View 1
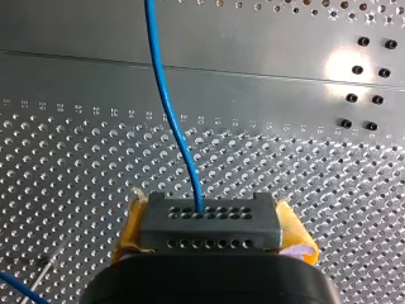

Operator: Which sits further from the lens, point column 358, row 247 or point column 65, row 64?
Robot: point column 358, row 247
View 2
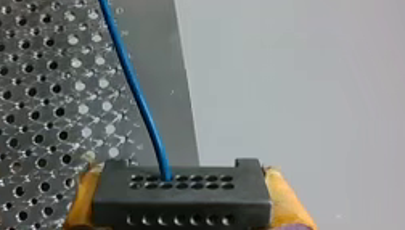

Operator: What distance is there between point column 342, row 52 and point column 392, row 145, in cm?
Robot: 10.0
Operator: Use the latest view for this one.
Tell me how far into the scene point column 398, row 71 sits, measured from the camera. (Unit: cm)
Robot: 47.9
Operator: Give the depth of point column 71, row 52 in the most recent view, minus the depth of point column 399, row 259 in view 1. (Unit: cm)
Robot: -8.8
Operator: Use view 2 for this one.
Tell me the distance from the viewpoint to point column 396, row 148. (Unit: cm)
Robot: 47.2
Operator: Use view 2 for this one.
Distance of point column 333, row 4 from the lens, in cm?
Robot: 46.9
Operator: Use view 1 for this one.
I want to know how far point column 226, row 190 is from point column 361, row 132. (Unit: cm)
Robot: 17.2
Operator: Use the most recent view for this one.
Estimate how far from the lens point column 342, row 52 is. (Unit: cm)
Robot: 46.7
